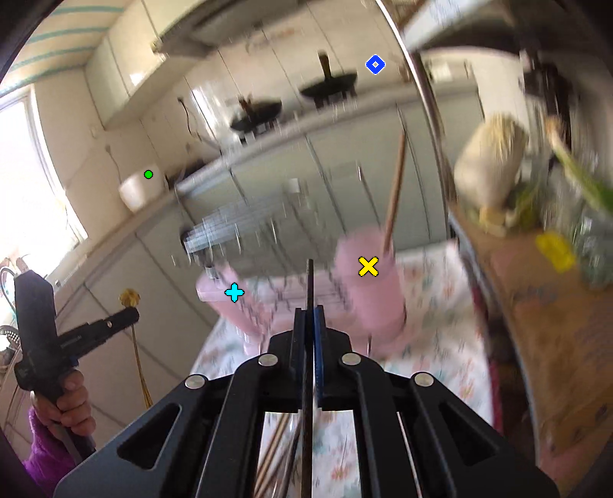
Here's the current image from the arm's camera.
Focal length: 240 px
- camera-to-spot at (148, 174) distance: 116.0 centimeters
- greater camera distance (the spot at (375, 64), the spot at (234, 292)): the spot at (375, 64)
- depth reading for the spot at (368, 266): 20.8 centimeters
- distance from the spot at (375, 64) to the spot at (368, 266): 144.3 centimeters
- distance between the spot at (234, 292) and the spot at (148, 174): 133.3 centimeters
